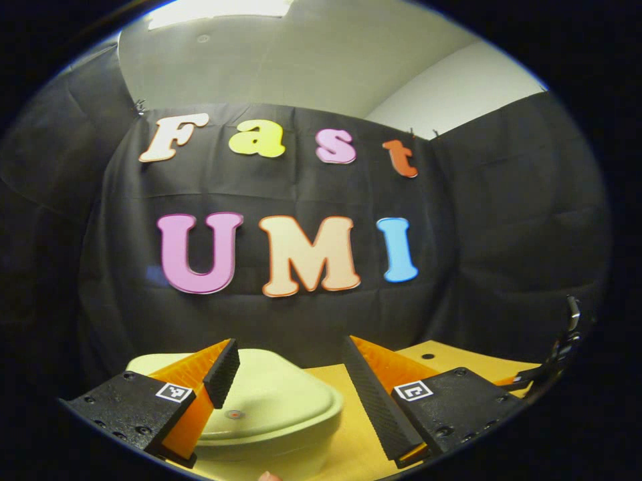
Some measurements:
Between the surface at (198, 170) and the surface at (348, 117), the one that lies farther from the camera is the surface at (348, 117).
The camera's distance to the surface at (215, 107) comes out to 74.3 cm.
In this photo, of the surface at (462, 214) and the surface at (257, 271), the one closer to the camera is the surface at (257, 271).
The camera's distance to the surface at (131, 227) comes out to 51.7 cm.
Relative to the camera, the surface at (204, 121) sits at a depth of 70.1 cm.
